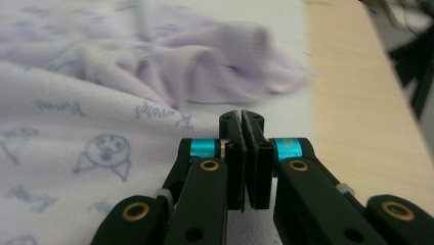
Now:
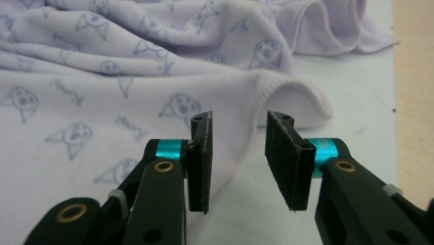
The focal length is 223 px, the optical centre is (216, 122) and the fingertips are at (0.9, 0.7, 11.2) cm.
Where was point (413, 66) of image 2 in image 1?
[332, 99]
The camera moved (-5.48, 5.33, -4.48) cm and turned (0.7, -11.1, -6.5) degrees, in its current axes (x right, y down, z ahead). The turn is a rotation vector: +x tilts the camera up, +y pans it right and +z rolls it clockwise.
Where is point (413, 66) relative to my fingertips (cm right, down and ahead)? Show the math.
In image 1: (332, 99)
Lens distortion: small
Without the rotation = (332, 99) rotated by (-0.7, 11.1, 6.5) degrees = (396, 117)
Disparity in y = 117 - 66 = 51 px
Pixels from centre = 117 - 122 = -5 px
Depth = (focal length * move down - pixels from centre * move ahead) / disparity = (223 * 5.33 - (-5) * (-4.48)) / 51 = (1188.59 - 22.4) / 51 = 1166.19 / 51 = 22.9 cm
Right of the camera = (x - centre x) * depth / focal length = (413 - 216) * 22.9 / 223 = 20.2 cm
Down from the camera = (y - centre y) * depth / focal length = (66 - 122) * 22.9 / 223 = -5.8 cm
Offset = (right, down, depth) - fingertips = (20.2, -5.8, 22.9) - (0.9, 0.7, 11.2) = (19.3, -6.5, 11.7) cm
If I closed now, would that point be between the fingertips? no
